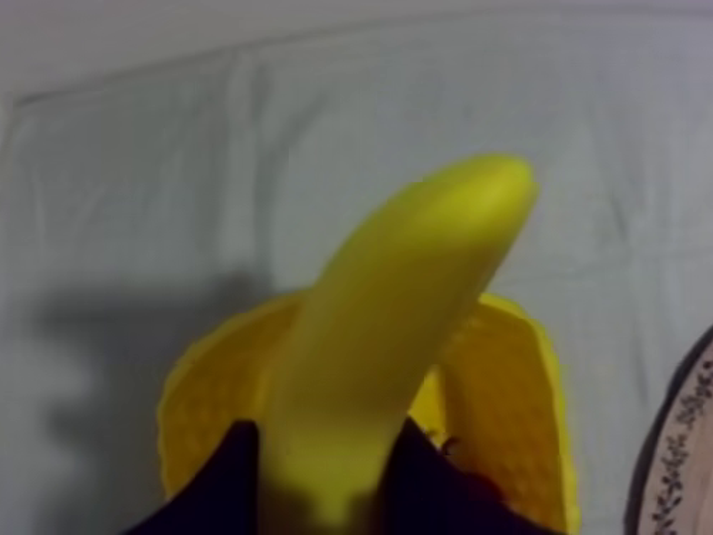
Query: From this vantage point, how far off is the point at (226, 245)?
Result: ~0.383 metres.
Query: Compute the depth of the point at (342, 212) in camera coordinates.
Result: ~0.382 metres.
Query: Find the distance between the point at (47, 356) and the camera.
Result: ~0.368 metres.
